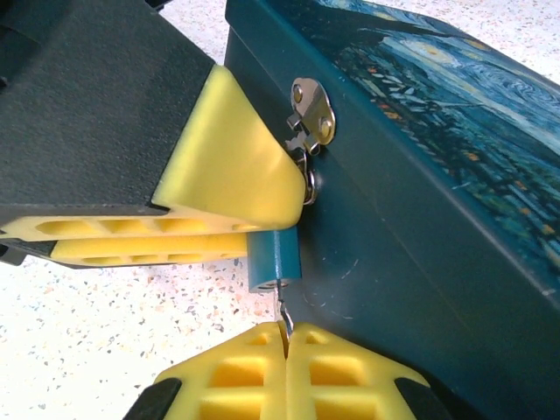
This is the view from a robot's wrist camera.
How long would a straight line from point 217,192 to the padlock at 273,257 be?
24 mm.
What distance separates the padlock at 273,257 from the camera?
87 mm.
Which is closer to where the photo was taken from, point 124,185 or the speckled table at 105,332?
Point 124,185.
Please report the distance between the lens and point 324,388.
61 mm.
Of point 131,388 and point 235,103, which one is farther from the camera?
Point 131,388.
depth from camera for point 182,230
78 mm.
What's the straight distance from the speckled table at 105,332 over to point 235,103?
167 mm.
